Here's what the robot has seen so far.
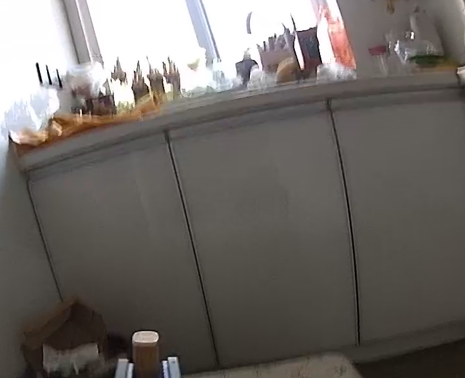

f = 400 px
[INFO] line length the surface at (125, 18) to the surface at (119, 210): 1.03 metres
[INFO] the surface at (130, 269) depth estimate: 0.97 metres
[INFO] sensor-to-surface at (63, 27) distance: 1.49 metres
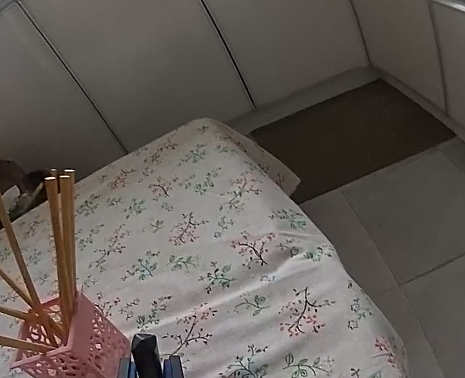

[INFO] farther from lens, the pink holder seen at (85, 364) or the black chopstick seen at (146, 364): the pink holder
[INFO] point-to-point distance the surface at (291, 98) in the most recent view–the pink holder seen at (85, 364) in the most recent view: 1.02 metres
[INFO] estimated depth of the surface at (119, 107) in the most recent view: 1.06 metres
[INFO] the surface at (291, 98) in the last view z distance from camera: 1.18 metres
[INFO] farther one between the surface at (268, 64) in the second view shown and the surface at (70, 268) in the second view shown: the surface at (268, 64) in the second view shown
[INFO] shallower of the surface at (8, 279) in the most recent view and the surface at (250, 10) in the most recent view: the surface at (8, 279) in the most recent view
